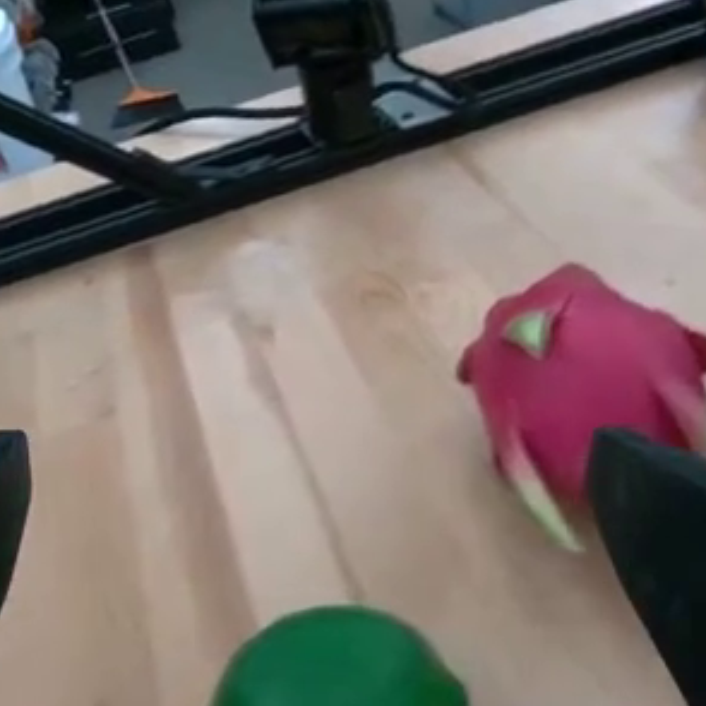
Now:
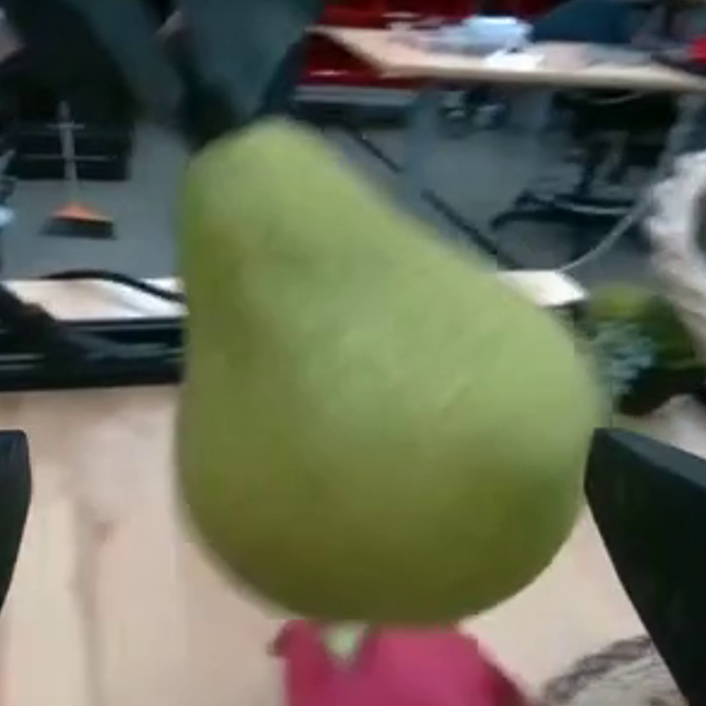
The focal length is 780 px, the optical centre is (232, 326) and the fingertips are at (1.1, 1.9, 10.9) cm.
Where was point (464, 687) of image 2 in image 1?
[665, 351]
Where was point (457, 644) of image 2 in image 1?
[647, 317]
